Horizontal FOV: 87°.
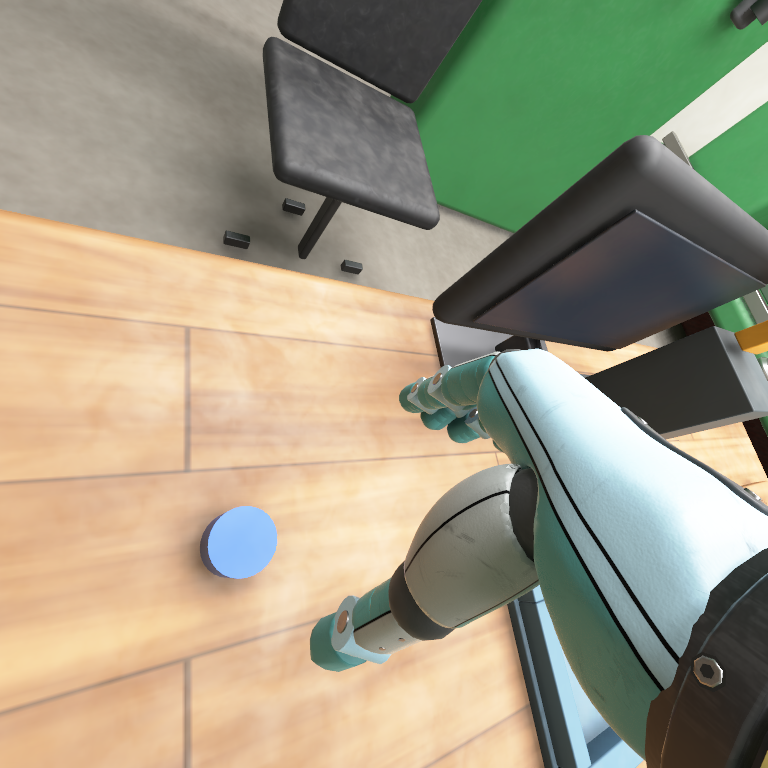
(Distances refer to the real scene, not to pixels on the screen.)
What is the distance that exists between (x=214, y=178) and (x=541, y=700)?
1671mm

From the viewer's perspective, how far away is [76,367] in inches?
11.21

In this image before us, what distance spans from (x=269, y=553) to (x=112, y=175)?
4.757 feet

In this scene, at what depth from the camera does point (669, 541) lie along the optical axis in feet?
0.210

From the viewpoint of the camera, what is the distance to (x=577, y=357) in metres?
0.665

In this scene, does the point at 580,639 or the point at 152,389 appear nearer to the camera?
the point at 580,639

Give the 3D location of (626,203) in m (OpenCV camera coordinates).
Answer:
(0.166, -0.123, 0.276)

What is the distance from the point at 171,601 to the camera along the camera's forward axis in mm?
266

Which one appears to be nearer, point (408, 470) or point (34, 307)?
point (34, 307)

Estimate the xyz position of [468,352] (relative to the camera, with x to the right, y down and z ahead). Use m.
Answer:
(0.106, -0.040, 0.508)

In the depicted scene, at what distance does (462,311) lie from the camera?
1.275 feet

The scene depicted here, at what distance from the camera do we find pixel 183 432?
1.006 feet

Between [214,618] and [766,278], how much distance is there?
60.4 cm

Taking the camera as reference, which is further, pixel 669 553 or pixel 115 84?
pixel 115 84

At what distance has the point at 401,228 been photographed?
192.6 cm

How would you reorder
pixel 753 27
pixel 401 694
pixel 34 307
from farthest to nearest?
pixel 753 27
pixel 401 694
pixel 34 307

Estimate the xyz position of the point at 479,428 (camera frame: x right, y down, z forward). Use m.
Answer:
(0.051, 0.024, 0.214)

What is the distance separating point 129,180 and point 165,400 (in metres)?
1.330

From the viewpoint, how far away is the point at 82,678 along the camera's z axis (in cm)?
23.2

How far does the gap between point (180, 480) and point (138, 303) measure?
0.146 meters

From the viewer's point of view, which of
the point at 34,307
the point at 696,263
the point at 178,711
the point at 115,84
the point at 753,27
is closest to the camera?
the point at 178,711

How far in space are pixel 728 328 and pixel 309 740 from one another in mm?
3375

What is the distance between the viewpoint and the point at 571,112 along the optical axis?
5.684 ft
